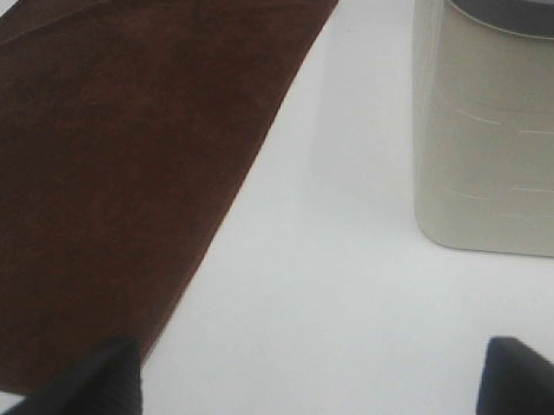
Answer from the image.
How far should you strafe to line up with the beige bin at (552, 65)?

0.123 m to the right

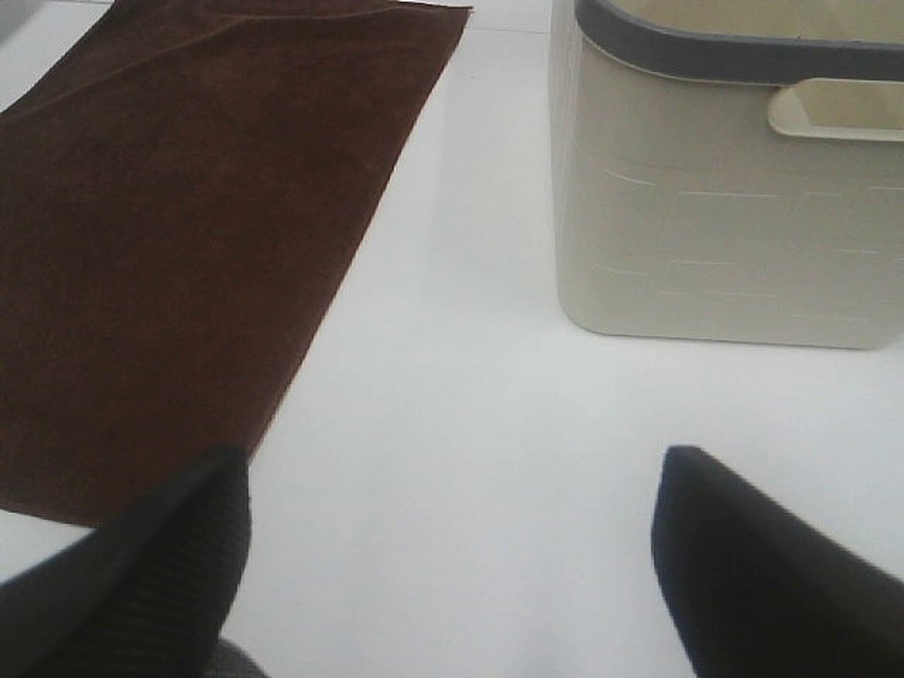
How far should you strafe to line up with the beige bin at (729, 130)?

0.121 m to the right

